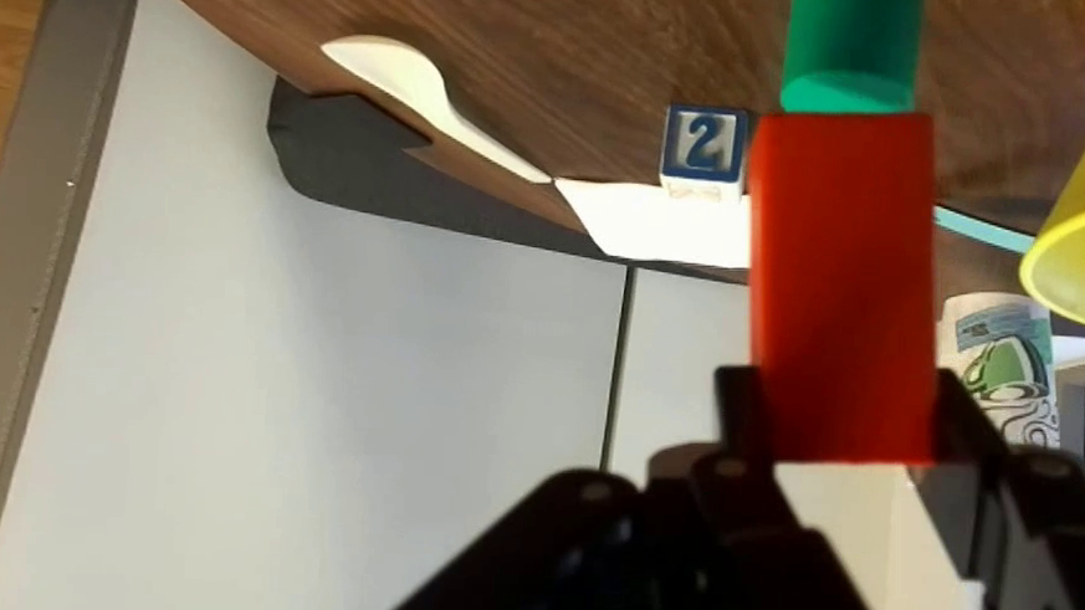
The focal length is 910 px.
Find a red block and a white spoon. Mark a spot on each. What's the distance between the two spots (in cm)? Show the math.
Red block: at (842, 165), depth: about 15.7 cm
White spoon: at (378, 60), depth: about 32.6 cm
Gap across the image: about 15.0 cm
Depth gap = 32.6 - 15.7 = 16.9 cm
Straight-line distance = sqrt(gap across the image^2 + depth gap^2) = sqrt(15.0^2 + 16.9^2) = 22.6 cm
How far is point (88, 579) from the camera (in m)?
1.498
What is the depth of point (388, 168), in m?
1.436
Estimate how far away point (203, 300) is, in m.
1.580
